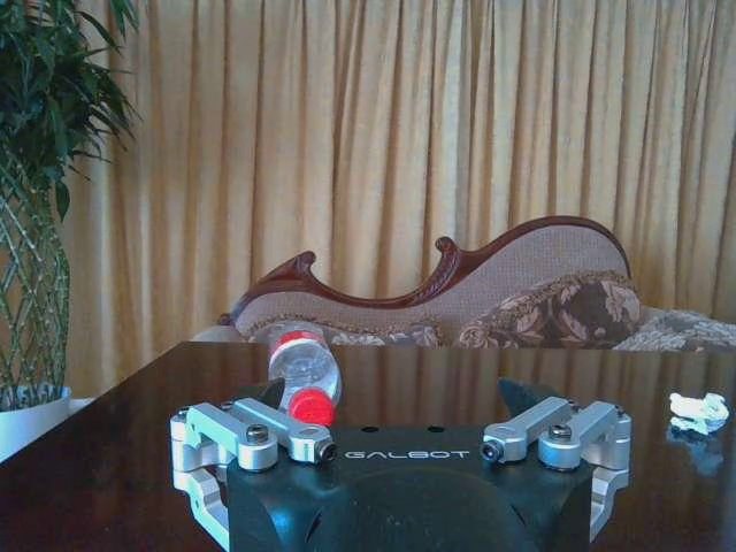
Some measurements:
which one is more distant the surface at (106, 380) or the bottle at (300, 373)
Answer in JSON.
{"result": "surface at (106, 380)"}
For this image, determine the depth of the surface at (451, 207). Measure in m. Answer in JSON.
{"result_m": 2.31}
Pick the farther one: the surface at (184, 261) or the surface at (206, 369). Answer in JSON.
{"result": "surface at (184, 261)"}
